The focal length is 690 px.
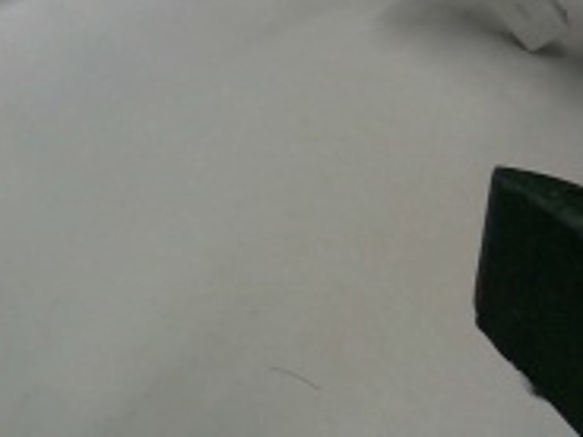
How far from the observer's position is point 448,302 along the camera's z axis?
0.226 m

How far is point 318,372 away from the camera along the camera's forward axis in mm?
196

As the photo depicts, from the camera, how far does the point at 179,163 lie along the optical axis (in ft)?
0.769

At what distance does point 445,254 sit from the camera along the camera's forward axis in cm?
24.0

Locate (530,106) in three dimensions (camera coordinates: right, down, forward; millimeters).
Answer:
(101, -49, 315)

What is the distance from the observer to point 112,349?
182mm

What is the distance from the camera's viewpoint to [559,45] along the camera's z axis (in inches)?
14.08

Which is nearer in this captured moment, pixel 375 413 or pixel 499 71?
pixel 375 413

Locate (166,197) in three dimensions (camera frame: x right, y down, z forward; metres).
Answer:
(-0.041, -0.007, 0.223)

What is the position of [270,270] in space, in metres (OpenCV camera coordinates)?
(-0.007, 0.016, 0.215)

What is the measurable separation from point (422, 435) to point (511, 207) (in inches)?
4.42

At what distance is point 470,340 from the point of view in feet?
0.717

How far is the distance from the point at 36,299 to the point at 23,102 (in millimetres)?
85

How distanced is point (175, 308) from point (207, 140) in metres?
0.073

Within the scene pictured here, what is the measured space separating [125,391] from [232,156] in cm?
9.8

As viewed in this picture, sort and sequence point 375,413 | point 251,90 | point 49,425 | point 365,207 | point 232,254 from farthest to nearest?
1. point 251,90
2. point 365,207
3. point 232,254
4. point 375,413
5. point 49,425

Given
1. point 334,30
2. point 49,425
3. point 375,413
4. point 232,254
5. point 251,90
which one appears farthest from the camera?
point 334,30

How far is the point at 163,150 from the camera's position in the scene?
236 mm

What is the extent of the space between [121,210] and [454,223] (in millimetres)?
115

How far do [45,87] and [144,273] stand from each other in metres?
0.090

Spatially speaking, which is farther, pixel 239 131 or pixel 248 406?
pixel 239 131

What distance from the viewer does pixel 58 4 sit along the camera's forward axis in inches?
10.92

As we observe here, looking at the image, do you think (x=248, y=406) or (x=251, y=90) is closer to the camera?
(x=248, y=406)
